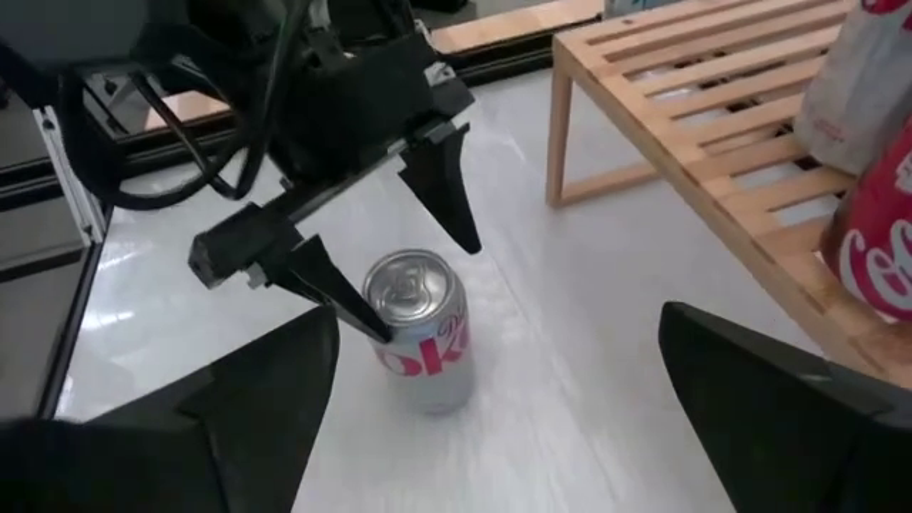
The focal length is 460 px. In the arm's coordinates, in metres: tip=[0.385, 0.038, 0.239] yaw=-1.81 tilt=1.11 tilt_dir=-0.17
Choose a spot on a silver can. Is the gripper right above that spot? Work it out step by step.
Silver can: at (421, 331)
Spot straight below the gripper: below the image
Offset right in the image ≈ -0.044 m
Offset up in the image ≈ 0.077 m
Image right, in the arm's axes = (cos(yaw), sin(yaw)) = (cos(-1.81), sin(-1.81)) = (-0.237, -0.972)
Image up, in the arm's axes = (-sin(yaw), cos(yaw)) = (0.972, -0.237)
Move = offset right * image right + offset up * image up = -0.044 * (-0.237, -0.972) + 0.077 * (0.972, -0.237) = (0.085, 0.025) m
New position = tip + move = (0.385, 0.038) + (0.085, 0.025) = (0.470, 0.063) m
Distance to move = sqrt(0.085^2 + 0.025^2) = 0.089 m
Lined up (within 0.02 m)? 0.089 >= 0.02, so no
